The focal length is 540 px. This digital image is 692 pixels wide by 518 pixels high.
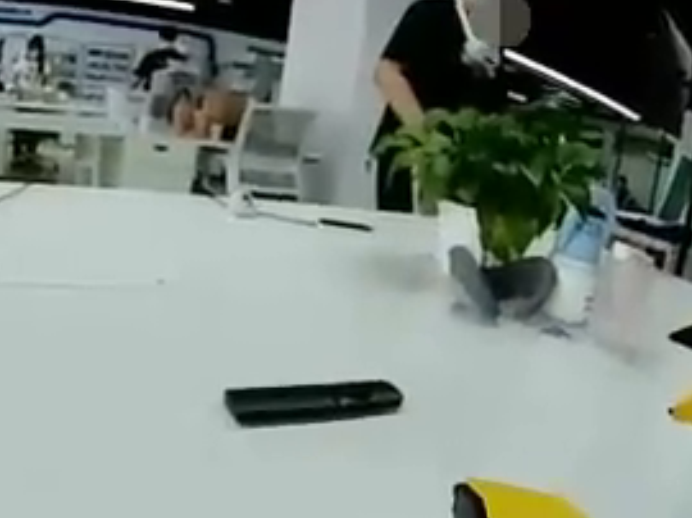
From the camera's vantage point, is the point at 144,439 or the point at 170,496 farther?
the point at 144,439

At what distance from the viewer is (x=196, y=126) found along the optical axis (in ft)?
9.51

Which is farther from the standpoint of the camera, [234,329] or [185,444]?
[234,329]

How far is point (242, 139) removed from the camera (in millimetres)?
2760

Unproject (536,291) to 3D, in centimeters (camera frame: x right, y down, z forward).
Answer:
(28.4, 4.9, 76.4)

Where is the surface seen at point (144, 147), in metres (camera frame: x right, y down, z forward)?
(-1.039, -0.585, 2.647)

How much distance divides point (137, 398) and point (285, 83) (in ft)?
12.86

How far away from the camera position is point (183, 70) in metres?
3.45

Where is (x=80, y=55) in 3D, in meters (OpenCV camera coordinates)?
(-2.767, -2.214, 5.012)

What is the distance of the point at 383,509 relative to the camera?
321 mm

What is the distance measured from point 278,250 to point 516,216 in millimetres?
384

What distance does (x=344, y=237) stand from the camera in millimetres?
1071

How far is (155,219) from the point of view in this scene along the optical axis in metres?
0.91

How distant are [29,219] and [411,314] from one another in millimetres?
591

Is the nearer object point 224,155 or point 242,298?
point 242,298

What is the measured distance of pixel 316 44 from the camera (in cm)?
364.9

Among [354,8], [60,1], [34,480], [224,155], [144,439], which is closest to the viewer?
[34,480]

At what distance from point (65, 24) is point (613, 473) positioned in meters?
6.09

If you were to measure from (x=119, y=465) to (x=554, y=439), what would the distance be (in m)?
0.36

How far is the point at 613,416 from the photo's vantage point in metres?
0.51

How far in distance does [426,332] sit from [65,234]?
0.52m

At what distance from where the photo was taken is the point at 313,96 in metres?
3.65

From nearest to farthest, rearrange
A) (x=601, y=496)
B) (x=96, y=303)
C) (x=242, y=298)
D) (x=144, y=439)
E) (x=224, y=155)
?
(x=144, y=439)
(x=601, y=496)
(x=96, y=303)
(x=242, y=298)
(x=224, y=155)
